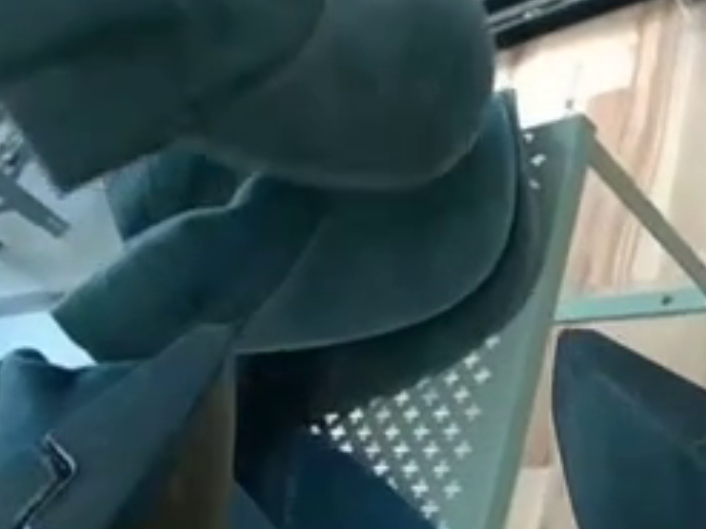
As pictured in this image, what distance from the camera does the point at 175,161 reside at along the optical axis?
1.386ft

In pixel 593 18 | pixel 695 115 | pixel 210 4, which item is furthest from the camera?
pixel 593 18

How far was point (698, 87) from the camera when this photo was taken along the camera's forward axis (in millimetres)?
611

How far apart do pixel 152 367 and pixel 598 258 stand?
1.707 ft

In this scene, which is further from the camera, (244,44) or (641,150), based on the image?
(641,150)

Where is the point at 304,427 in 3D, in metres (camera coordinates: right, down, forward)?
(-0.021, 0.068, 0.391)

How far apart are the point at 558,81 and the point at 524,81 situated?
0.04m

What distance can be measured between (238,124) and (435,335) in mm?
120

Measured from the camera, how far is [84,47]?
0.961 ft

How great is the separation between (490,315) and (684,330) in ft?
0.60

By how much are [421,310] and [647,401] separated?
28.3 centimetres

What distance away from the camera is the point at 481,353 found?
0.38m

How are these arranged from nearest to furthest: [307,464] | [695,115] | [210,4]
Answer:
[210,4], [307,464], [695,115]

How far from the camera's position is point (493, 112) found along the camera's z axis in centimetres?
40.3

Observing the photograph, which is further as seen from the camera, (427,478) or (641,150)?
(641,150)

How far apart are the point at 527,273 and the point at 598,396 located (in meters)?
0.29

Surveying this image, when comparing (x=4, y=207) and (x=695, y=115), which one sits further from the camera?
(x=4, y=207)

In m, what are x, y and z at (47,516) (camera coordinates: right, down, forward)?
(-0.021, 0.017, 0.062)

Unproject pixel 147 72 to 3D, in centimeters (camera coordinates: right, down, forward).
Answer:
(-6.9, -6.4, 30.5)

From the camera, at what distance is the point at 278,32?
325 mm

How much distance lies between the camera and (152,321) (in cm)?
36.0

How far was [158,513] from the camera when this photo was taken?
2.90 inches

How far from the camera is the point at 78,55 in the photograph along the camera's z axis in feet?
0.96
